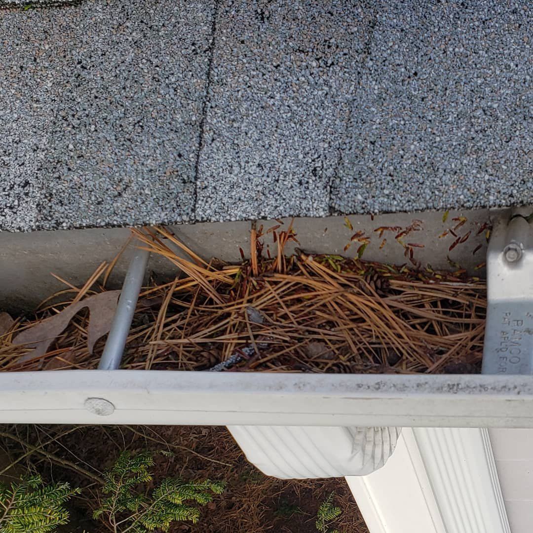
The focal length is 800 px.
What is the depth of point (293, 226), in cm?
60.4
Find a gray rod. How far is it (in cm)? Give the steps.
Pixel: (125, 312)
Endpoints: (107, 369), (142, 250)
Apparent size = sqrt((142 - 107)^2 + (369 - 250)^2) = 124 px
True size ≈ 9.4 cm
Depth = focal length * true size / apparent size = 800 * 9.4 / 124 = 60.6 cm
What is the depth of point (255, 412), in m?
0.530
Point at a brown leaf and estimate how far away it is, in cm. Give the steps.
Pixel: (61, 320)
Endpoints: (14, 344), (117, 301)
Apparent size = sqrt((117 - 14)^2 + (344 - 301)^2) = 112 px
True size ≈ 9.2 cm
Depth = focal length * true size / apparent size = 800 * 9.2 / 112 = 65.7 cm
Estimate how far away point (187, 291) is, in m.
0.659
